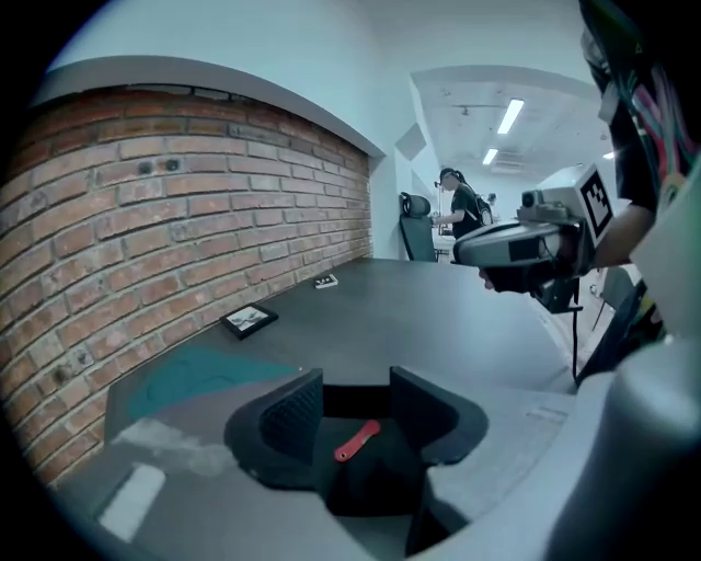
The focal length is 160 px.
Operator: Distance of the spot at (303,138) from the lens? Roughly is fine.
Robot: The spot at (303,138) sits about 53 centimeters away.
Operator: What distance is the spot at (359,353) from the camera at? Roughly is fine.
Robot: It's roughly 28 centimeters from the lens.
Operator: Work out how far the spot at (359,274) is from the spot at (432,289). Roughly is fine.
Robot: Around 30 centimeters, point to point.
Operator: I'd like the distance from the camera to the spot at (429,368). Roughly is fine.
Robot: I'd say 23 centimeters.
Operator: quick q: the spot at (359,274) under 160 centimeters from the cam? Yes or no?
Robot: Yes
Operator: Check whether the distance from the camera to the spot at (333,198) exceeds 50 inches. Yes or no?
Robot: No
